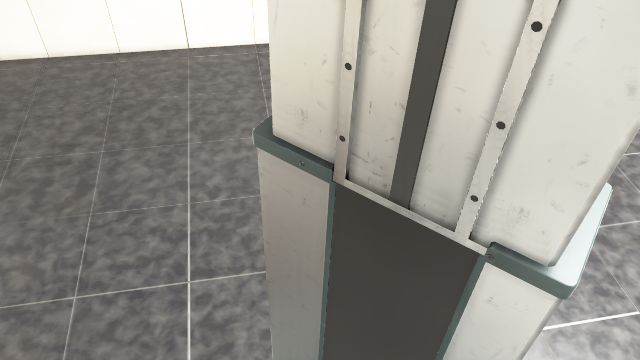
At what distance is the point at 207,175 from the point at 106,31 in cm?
94.6

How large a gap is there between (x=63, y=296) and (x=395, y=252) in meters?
1.22

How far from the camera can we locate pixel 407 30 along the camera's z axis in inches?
11.27

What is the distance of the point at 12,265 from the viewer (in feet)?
4.59

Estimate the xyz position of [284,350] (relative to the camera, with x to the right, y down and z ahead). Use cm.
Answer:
(-4.7, 22.7, 66.3)

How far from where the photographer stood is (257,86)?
206.9 cm

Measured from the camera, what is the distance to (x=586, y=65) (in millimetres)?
241

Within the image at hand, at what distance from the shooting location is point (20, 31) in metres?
2.08

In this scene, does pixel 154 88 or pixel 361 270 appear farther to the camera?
pixel 154 88

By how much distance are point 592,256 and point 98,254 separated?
145.6cm

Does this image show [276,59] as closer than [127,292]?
Yes

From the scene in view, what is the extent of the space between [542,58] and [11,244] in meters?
1.59

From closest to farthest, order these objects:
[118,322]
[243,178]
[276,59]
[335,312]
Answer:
[276,59], [335,312], [118,322], [243,178]

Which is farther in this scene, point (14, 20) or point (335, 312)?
point (14, 20)

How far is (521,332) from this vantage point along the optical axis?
1.218 feet

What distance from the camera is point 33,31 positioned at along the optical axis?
2.09 meters

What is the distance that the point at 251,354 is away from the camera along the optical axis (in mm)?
1235

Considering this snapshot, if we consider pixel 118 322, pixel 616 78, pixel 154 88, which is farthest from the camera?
pixel 154 88

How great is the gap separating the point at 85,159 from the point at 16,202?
25.4cm

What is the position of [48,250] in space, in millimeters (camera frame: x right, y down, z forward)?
(-786, 204, 1440)

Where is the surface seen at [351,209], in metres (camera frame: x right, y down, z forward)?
(0.026, 0.024, 0.403)

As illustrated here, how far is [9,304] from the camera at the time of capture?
4.305ft

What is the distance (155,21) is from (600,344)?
2.01 meters
